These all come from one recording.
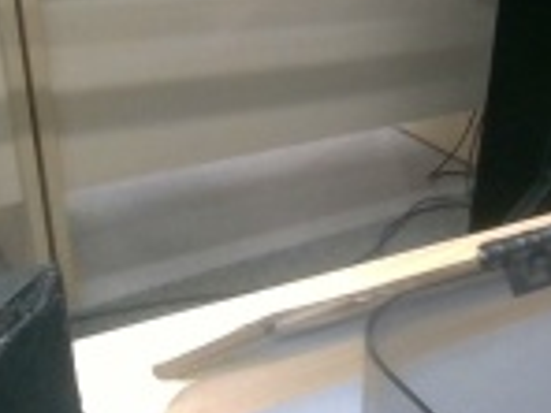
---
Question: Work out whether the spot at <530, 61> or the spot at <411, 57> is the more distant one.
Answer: the spot at <411, 57>

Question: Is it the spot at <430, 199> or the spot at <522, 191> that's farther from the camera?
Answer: the spot at <430, 199>

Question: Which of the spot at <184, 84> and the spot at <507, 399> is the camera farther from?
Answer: the spot at <184, 84>

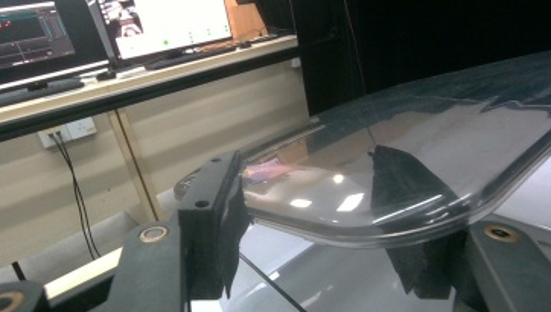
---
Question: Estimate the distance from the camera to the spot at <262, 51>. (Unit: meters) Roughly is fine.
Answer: roughly 1.3 meters

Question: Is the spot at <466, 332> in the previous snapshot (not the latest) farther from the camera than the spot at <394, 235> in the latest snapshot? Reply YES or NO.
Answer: YES

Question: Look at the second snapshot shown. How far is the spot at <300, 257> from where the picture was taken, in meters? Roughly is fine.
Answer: roughly 0.3 meters

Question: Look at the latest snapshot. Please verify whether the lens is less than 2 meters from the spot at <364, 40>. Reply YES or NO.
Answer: YES

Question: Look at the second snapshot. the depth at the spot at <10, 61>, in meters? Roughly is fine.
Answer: roughly 1.3 meters

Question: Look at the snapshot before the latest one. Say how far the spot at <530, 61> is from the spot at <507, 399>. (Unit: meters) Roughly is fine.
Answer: roughly 1.2 meters

